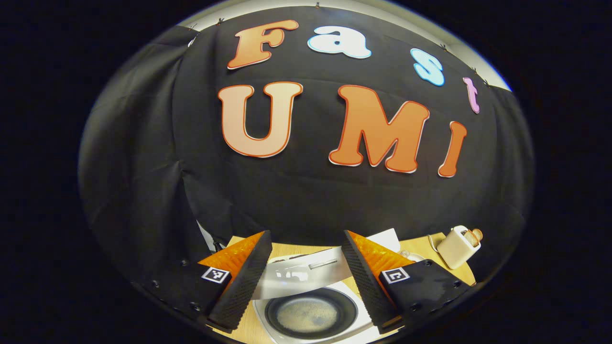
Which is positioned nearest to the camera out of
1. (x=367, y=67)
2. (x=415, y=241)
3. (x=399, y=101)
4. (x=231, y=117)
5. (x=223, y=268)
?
(x=223, y=268)

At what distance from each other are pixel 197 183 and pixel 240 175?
28.6 cm

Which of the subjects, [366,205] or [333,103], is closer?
[333,103]

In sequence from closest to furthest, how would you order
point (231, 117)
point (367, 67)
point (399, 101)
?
1. point (367, 67)
2. point (399, 101)
3. point (231, 117)

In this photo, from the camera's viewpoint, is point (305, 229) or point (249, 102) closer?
point (249, 102)

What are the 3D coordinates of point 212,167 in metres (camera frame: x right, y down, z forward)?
(-0.421, -0.033, 0.608)

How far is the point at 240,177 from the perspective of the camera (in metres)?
0.588

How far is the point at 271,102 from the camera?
452 millimetres

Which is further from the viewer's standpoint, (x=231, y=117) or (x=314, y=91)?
(x=231, y=117)

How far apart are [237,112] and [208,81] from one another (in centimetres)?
25.8

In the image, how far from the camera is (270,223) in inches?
26.16

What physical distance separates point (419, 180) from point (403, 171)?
108 mm

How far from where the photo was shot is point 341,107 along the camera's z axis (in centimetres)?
44.0

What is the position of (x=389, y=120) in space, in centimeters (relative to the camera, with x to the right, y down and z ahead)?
(29.2, -20.7, 43.8)

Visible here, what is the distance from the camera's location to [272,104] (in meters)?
0.455

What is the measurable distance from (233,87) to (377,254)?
25.29 inches

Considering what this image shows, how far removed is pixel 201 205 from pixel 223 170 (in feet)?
0.961

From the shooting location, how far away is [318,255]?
136mm

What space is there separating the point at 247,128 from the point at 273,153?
14.5 cm

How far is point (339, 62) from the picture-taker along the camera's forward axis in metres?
0.377

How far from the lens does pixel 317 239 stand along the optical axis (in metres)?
0.679

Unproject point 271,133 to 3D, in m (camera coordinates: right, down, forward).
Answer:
(-0.114, -0.159, 0.498)

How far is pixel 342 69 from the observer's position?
1.266ft
